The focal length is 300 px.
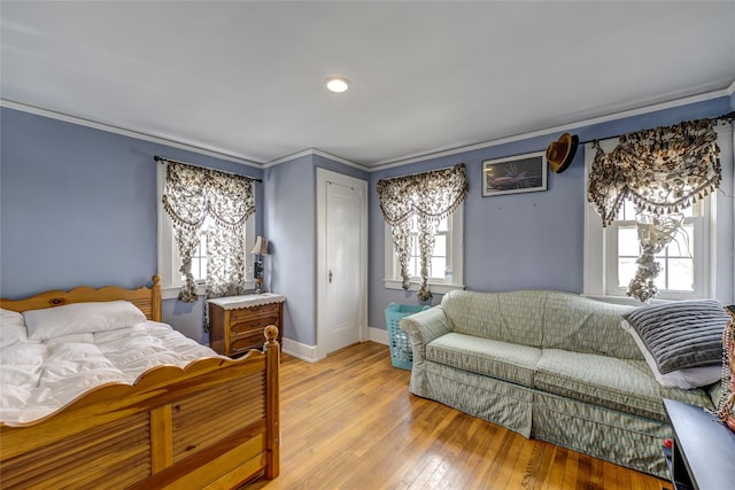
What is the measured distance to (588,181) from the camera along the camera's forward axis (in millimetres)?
2643

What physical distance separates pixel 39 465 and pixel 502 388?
244cm

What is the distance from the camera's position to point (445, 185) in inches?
136

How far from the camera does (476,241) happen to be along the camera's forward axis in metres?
3.30

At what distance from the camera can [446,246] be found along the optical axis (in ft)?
11.7

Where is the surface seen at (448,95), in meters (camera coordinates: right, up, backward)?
(0.61, 1.13, -2.28)

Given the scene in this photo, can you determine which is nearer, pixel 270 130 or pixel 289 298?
pixel 270 130

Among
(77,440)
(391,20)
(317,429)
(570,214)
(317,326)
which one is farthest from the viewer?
(317,326)

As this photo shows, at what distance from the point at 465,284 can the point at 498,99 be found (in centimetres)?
188

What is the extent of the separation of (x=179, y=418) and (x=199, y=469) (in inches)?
11.0

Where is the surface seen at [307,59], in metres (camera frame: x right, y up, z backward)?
(-0.37, 1.13, -1.83)

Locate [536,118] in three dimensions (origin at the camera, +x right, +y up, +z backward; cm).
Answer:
(149, 111, -265)

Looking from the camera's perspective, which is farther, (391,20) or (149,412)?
(391,20)

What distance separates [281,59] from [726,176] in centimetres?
316

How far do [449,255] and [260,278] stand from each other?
2383mm

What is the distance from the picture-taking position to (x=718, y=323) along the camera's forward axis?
1768 mm

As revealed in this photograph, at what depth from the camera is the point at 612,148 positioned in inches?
100

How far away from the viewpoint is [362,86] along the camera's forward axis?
7.00 feet

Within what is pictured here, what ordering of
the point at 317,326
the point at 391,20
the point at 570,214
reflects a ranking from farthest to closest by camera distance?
the point at 317,326 > the point at 570,214 > the point at 391,20

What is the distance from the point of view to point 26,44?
1.70m

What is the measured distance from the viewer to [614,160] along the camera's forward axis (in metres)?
2.48

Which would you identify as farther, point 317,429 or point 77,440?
point 317,429

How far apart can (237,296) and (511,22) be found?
11.8 ft
